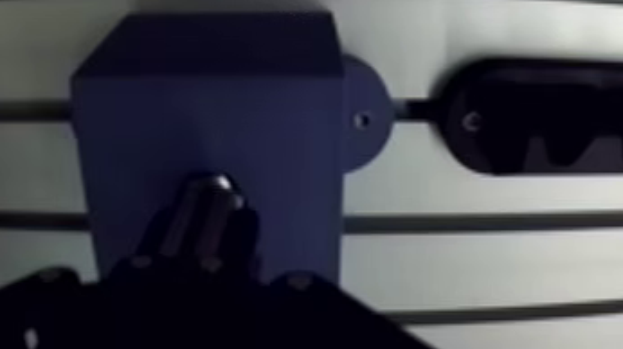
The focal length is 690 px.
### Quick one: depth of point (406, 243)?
28.6 centimeters

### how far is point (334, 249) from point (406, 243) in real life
9.1 centimeters

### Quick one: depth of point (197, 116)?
18.2 centimeters

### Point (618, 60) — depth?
25.0 centimeters

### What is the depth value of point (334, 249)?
20.2 centimeters

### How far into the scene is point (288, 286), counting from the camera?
13.0 centimeters

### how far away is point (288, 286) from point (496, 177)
16.4 centimeters

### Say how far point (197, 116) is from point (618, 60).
16.8 centimeters

